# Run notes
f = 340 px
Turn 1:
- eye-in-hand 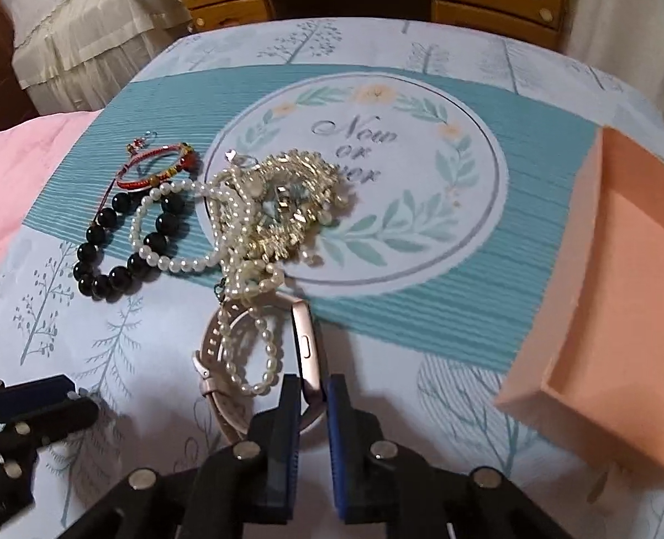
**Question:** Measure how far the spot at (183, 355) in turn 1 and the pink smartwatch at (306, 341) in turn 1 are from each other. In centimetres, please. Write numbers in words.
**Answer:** seven centimetres

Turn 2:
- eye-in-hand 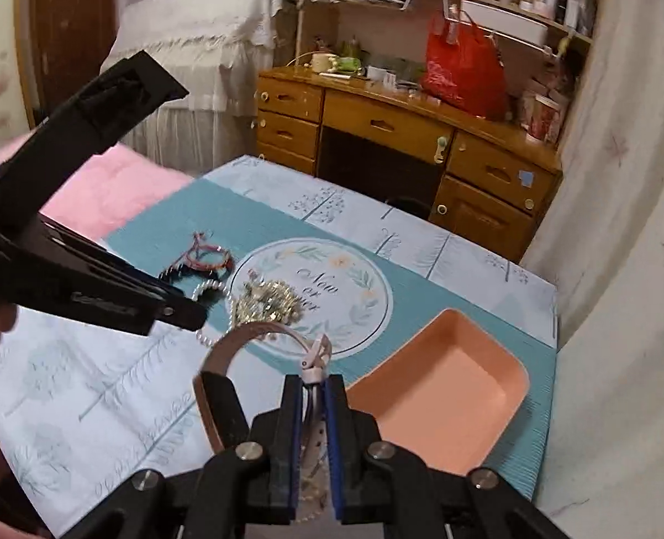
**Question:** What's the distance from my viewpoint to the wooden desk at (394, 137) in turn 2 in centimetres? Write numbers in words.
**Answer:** one hundred eight centimetres

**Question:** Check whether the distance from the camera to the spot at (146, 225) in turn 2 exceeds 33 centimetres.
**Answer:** yes

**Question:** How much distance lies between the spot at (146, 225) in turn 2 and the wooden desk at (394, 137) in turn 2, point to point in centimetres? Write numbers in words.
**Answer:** eighty-seven centimetres

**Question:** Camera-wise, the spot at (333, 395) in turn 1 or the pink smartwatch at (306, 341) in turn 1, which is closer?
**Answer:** the spot at (333, 395) in turn 1

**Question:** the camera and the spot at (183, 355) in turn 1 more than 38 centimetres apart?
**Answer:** no

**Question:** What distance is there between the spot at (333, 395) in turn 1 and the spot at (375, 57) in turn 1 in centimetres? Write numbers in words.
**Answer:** twenty-nine centimetres

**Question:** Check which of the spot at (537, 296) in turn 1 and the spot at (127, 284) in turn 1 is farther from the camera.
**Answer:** the spot at (127, 284) in turn 1

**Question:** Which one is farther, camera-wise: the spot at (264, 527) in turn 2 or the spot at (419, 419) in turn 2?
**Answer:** the spot at (419, 419) in turn 2

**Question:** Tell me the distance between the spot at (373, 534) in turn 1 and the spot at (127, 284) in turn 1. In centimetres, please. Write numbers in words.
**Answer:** nineteen centimetres

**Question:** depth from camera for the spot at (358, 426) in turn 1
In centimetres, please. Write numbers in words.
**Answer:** nine centimetres

